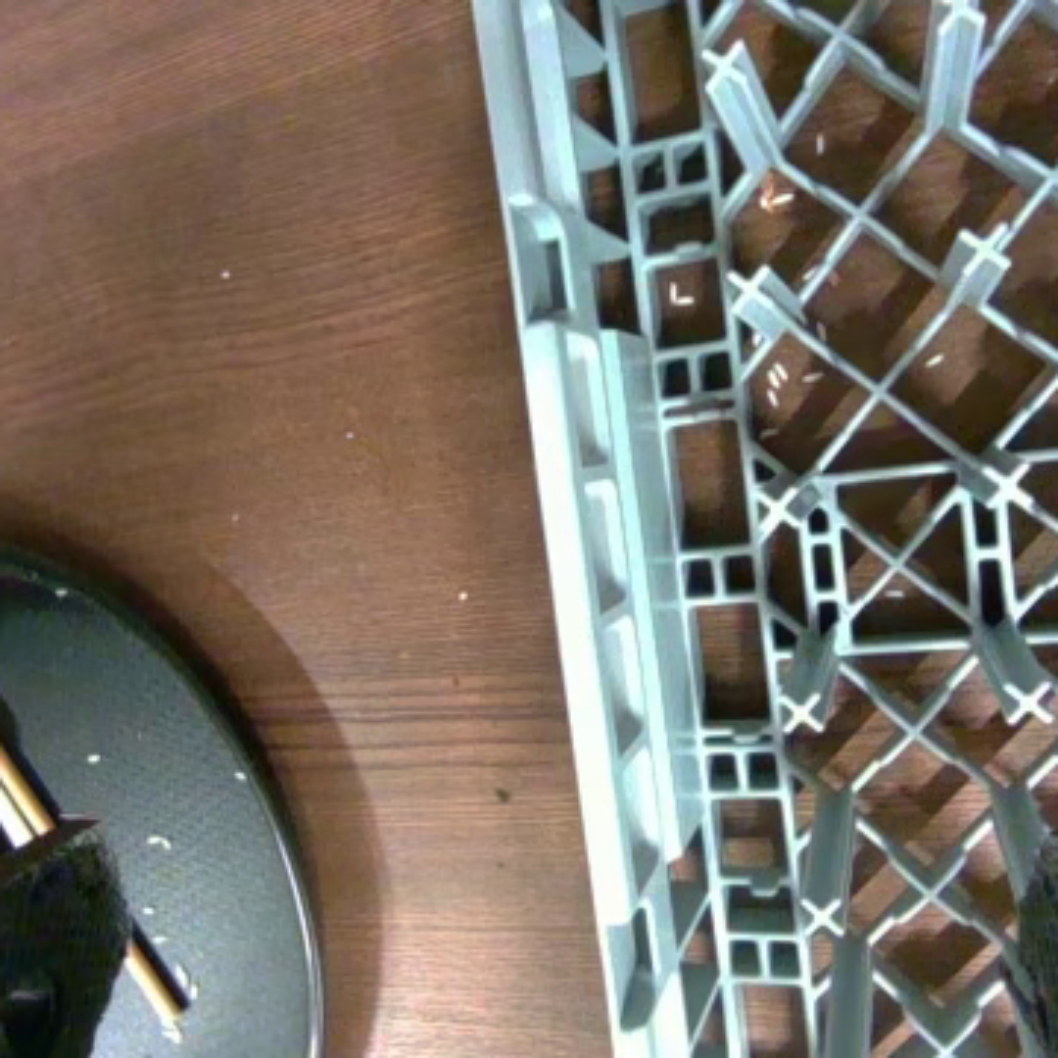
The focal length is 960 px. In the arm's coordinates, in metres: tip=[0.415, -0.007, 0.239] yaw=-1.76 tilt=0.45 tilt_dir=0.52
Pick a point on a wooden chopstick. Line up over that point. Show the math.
Wooden chopstick: at (22, 792)
Going straight down, the gripper lands at: (790, 570)
Gap right in the image ≈ -0.347 m
Gap up in the image ≈ -0.122 m
Image right, in the arm's axes = (cos(yaw), sin(yaw)) = (cos(-1.76), sin(-1.76)) = (-0.188, -0.982)
Image up, in the arm's axes = (-sin(yaw), cos(yaw)) = (0.982, -0.188)
Move = gap right · image right + gap up · image up = -0.347 · (-0.188, -0.982) + (-0.122) · (0.982, -0.188) = (-0.055, 0.364) m
Target = tip + move = (0.415, -0.007) + (-0.055, 0.364) = (0.360, 0.357) m
Length of the move = √((-0.055)² + 0.364²) = 0.368 m
Lined up before moving (within 0.02 m)? 0.368 ≥ 0.02, so no
